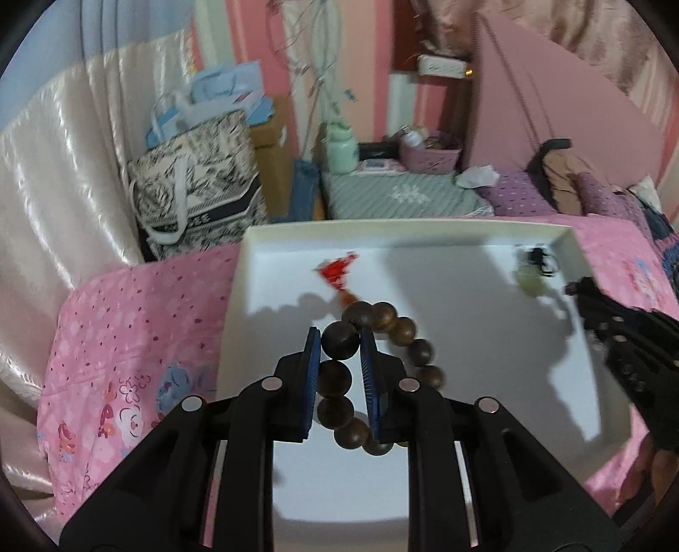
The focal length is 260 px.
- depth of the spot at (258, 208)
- approx. 50.1 cm
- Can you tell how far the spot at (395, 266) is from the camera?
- approx. 21.6 cm
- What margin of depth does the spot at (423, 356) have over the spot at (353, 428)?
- approx. 3.3 cm
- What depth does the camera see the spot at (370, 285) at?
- approx. 20.7 cm
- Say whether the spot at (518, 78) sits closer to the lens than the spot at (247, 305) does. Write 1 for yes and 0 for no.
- 0
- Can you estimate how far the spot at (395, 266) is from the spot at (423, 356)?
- approx. 8.7 cm
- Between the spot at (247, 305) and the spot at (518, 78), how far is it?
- approx. 91.1 cm
